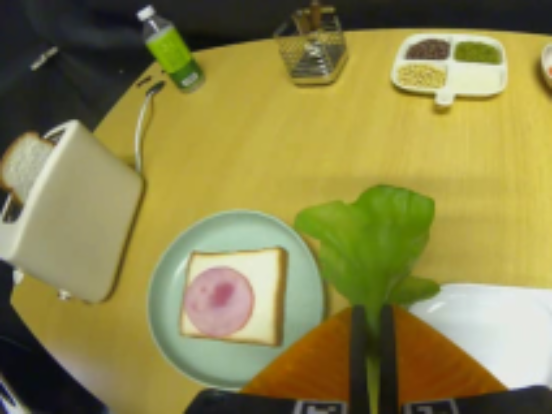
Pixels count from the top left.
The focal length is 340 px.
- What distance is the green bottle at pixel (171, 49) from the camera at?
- About 56.9cm
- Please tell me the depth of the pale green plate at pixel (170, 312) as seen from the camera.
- About 36.3cm
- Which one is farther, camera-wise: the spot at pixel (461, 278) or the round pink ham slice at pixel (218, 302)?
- The round pink ham slice at pixel (218, 302)
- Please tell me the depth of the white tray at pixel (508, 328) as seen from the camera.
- About 20.9cm
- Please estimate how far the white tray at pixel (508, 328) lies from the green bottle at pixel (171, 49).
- About 70.0cm
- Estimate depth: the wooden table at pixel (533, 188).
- About 26.6cm
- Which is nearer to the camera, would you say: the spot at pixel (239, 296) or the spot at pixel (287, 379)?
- The spot at pixel (287, 379)
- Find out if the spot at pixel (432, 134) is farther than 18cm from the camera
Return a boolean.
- True
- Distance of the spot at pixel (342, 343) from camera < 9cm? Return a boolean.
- False
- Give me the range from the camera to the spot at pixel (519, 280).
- About 23.3cm
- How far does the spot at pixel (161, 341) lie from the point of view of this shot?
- About 33.3cm
